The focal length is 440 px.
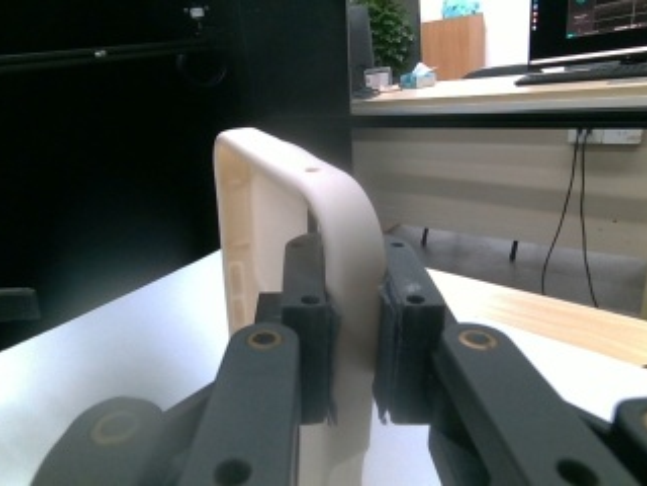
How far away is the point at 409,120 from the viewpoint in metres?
1.209

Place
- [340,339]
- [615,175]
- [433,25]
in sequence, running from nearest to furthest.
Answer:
[340,339] < [615,175] < [433,25]

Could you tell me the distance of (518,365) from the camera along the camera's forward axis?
6.6 cm

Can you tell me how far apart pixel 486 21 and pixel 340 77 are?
2744 mm

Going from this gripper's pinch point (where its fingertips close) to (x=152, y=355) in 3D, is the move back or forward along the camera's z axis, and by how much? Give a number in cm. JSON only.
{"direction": "forward", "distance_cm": 32.6}

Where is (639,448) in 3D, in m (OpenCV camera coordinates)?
(0.038, 0.025, 0.054)

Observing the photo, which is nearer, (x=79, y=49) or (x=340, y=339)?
(x=340, y=339)

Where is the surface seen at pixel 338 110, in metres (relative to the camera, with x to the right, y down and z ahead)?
(0.045, -0.412, 1.367)

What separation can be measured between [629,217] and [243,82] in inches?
50.57

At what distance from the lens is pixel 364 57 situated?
2132 mm

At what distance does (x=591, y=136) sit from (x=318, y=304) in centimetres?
142.6

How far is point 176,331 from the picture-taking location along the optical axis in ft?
1.558

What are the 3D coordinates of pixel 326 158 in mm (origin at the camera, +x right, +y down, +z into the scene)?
(8, -278, 1458)

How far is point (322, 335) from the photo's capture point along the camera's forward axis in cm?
8.1

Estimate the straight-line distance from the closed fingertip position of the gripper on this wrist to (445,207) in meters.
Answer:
1.610

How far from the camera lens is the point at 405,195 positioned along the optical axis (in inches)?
68.86

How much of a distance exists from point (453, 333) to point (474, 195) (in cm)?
158.2

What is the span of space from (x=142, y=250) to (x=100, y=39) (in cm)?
63.6

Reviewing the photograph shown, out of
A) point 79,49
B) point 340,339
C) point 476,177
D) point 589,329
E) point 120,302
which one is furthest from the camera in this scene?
point 476,177

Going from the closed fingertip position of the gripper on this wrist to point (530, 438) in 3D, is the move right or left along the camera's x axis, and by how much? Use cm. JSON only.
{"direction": "right", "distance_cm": 2.1}

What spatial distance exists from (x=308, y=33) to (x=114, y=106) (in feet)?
2.048

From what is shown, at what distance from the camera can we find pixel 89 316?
0.528 metres

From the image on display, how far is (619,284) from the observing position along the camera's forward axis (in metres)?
1.402

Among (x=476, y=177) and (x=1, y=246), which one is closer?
(x=1, y=246)

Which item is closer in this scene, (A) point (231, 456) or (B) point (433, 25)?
(A) point (231, 456)

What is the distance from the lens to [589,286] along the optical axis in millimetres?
1494

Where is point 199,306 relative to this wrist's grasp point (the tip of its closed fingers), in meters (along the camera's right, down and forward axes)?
(-0.152, 0.067, 0.402)
